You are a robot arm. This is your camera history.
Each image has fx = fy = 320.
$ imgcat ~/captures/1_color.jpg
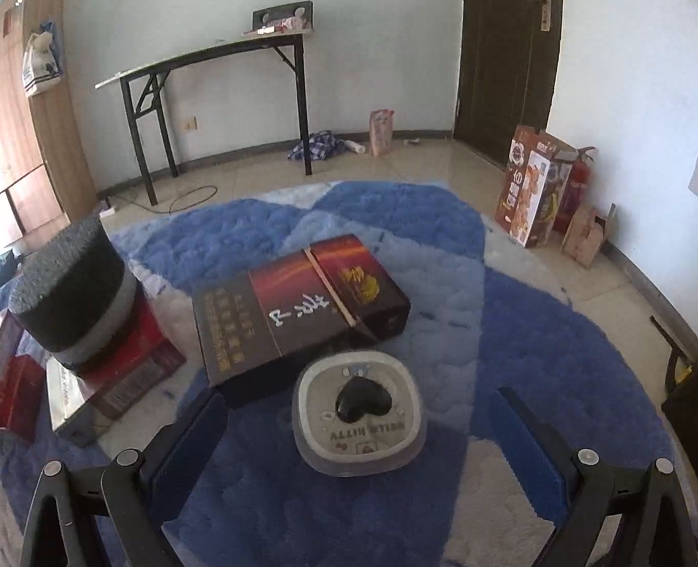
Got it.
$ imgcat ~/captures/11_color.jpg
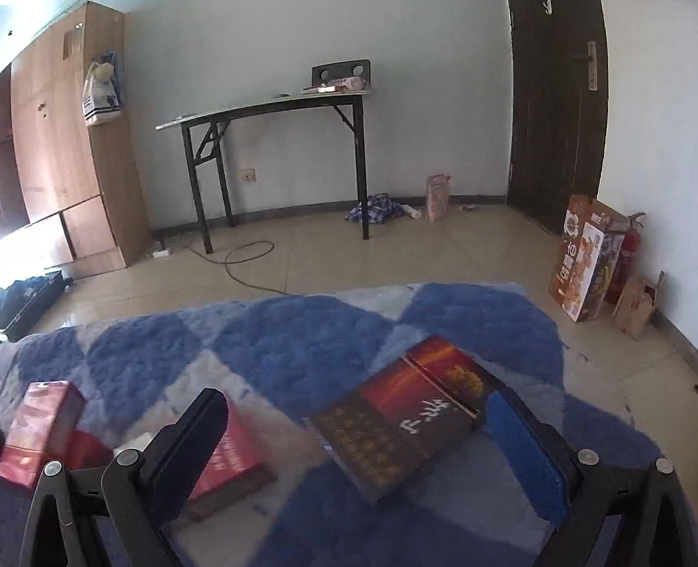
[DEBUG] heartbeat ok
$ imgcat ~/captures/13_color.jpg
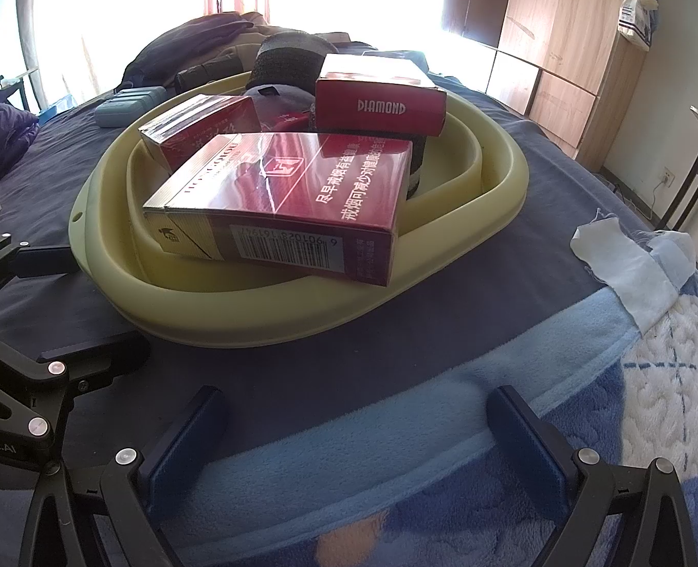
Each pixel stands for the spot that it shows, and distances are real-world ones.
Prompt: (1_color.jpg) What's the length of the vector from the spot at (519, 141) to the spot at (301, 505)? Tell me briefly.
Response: Around 107.9 cm.

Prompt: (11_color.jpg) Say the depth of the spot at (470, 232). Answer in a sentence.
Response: I'd say 148.1 cm.

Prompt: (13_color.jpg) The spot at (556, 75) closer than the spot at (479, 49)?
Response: yes

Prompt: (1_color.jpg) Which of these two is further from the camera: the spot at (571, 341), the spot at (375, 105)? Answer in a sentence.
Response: My answer is the spot at (375, 105).

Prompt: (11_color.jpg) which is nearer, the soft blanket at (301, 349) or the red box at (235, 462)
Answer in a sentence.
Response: The red box is closer.

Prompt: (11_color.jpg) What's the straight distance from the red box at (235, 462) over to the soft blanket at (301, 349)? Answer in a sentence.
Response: I'd say 9.4 cm.

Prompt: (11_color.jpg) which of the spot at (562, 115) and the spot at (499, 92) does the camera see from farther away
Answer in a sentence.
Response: The more distant is the spot at (499, 92).

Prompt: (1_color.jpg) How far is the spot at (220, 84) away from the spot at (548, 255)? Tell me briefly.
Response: Roughly 169.4 cm.

